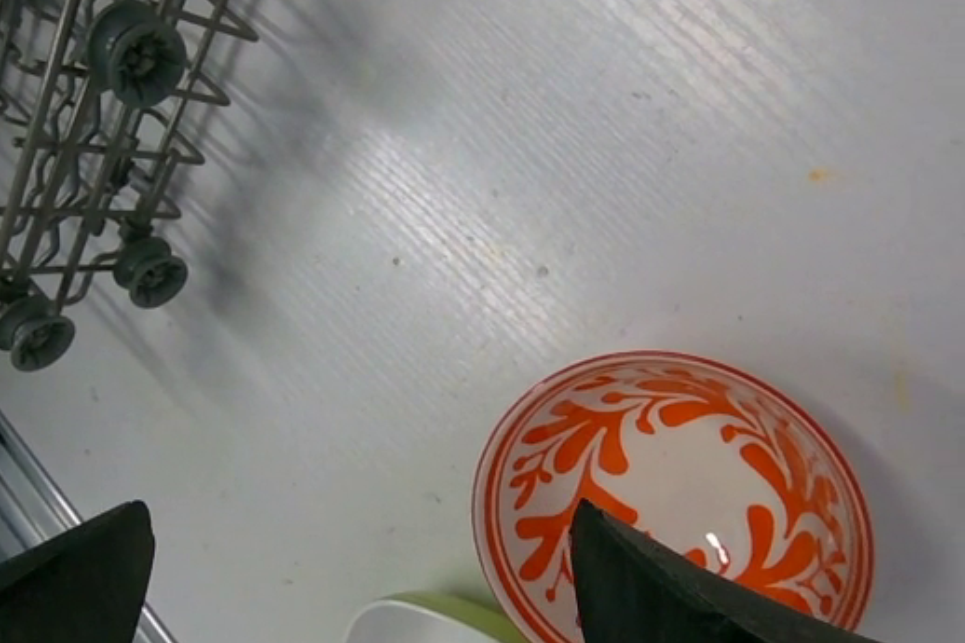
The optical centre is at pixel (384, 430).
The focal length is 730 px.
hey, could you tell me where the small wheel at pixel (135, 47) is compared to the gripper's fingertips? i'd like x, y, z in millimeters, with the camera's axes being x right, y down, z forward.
(-76, -143, 87)
